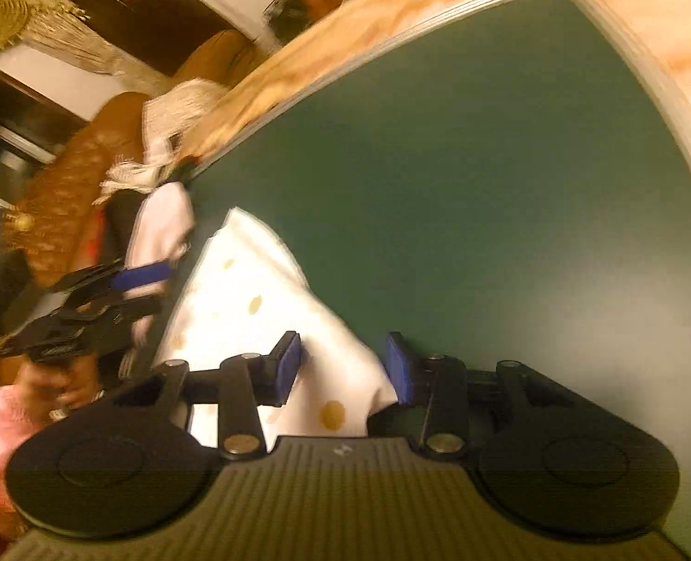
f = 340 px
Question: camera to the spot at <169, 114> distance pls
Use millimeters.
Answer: ~1235 millimeters

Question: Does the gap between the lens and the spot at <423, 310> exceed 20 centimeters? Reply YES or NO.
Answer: NO

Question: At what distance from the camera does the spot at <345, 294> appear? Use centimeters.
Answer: ~20.7 centimeters

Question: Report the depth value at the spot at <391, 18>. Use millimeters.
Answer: ~334 millimeters

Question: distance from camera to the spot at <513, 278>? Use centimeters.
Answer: ~14.4 centimeters

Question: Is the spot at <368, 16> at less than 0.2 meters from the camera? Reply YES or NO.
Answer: NO

